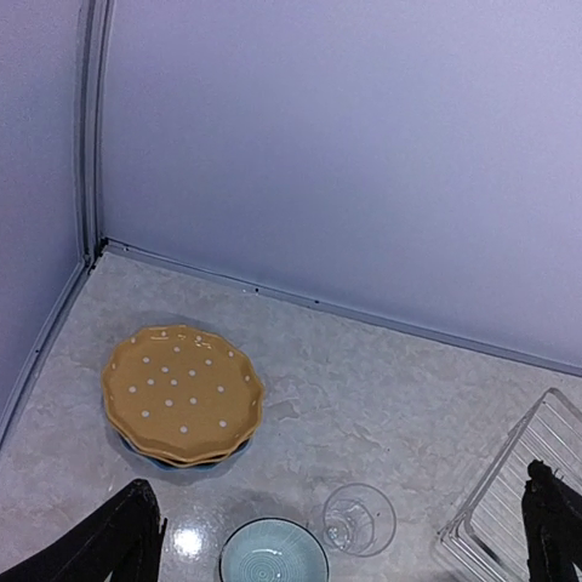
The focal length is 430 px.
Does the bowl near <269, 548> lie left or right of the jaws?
left
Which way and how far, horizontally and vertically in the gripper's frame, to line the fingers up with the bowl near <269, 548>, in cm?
7.0 left / 33.6 down
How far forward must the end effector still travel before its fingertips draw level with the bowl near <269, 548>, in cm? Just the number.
17.6
